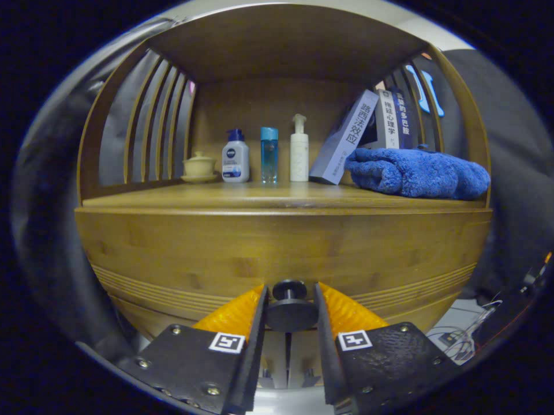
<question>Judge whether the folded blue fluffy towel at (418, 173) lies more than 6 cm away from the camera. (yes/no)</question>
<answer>Yes</answer>
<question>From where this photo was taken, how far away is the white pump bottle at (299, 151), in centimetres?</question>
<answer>43.3 cm</answer>
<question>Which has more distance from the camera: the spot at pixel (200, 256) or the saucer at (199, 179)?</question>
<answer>The saucer at (199, 179)</answer>
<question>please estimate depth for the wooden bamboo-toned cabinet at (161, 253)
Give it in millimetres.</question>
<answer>150 mm</answer>
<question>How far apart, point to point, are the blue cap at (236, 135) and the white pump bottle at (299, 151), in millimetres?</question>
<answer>155 mm</answer>
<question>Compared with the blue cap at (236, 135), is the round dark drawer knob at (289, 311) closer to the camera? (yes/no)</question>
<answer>Yes</answer>
